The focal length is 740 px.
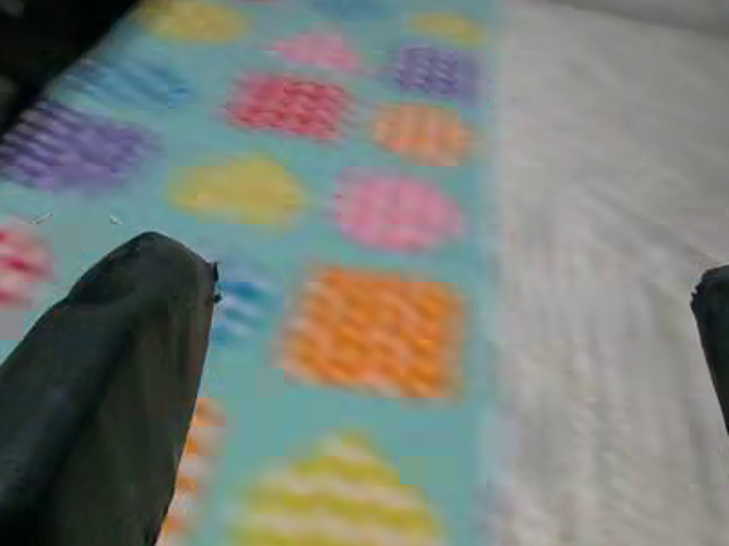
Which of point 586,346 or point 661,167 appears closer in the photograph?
point 586,346

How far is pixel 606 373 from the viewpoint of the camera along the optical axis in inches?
23.53

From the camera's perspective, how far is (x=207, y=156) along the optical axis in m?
0.77

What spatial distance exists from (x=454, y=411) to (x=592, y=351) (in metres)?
0.15

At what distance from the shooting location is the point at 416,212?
74.1 centimetres

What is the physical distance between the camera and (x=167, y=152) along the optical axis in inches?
30.24

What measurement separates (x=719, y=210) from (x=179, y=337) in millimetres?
844

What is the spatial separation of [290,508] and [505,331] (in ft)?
0.79

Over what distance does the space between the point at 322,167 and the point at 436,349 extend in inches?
10.77

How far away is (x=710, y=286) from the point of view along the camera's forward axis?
0.10 m

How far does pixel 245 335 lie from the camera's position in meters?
0.59

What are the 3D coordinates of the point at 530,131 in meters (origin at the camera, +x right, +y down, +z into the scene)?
(0.206, -0.176, 0.905)

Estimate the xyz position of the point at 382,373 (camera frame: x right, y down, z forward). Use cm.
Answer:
(1.4, 7.6, 57.0)

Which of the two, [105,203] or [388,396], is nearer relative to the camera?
[388,396]

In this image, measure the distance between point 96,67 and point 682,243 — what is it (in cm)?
68.9

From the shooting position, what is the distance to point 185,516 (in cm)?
46.3

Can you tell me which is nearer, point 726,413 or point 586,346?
point 726,413

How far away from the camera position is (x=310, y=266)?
659mm

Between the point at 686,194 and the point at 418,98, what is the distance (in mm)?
341

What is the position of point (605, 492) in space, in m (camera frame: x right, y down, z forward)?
(0.166, 0.151, 0.508)

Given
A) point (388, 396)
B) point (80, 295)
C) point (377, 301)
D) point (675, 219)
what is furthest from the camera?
point (675, 219)

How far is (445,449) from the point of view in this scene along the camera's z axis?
0.52 metres

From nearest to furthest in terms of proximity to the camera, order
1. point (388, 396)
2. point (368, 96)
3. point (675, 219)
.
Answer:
point (388, 396) < point (675, 219) < point (368, 96)
